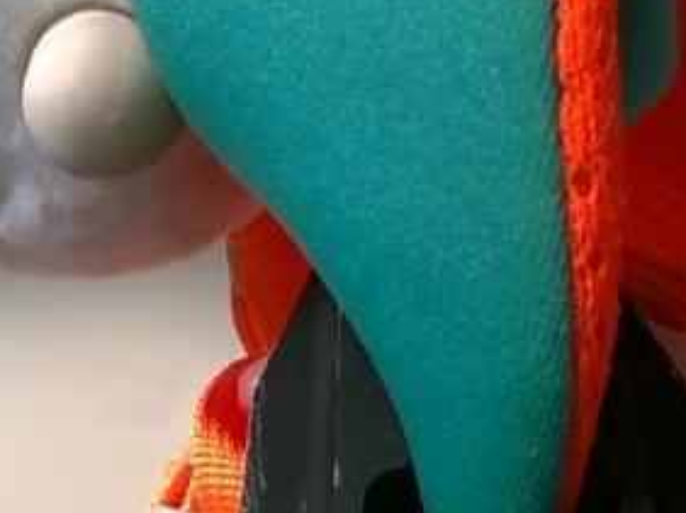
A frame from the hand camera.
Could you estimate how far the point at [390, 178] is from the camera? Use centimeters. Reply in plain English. In this image, the depth of the point at [390, 178] is roughly 7.2 centimetres.
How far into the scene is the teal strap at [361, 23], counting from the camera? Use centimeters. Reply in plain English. In this image, the depth of the teal strap at [361, 23] is roughly 6.8 centimetres.
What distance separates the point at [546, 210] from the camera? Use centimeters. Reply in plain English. Along the camera's viewing axis, the point at [546, 210] is 6.8 centimetres out.
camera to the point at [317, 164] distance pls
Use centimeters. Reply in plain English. The point at [317, 164] has a depth from the camera of 7.5 centimetres.
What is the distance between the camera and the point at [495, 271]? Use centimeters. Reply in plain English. From the lens, the point at [495, 271] is about 7.1 centimetres away.
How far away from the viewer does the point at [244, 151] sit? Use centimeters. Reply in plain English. The point at [244, 151] appears at a camera distance of 8.0 centimetres.
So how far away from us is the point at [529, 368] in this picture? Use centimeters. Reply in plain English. The camera is separated from the point at [529, 368] by 7.2 centimetres.
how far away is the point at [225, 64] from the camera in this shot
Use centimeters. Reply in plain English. The depth at the point at [225, 64] is 7.6 centimetres.
